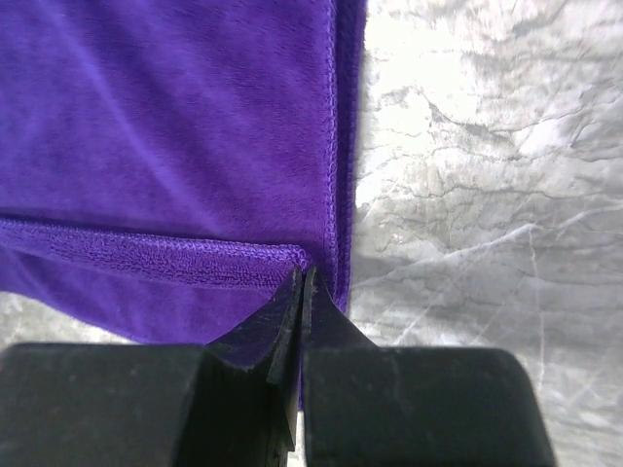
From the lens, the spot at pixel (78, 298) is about 237 mm away.
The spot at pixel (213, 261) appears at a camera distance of 176 mm.
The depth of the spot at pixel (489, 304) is 143 mm.
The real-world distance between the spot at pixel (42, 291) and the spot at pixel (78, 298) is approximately 28 mm.
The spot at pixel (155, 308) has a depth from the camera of 214 mm.
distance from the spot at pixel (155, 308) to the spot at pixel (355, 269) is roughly 123 mm
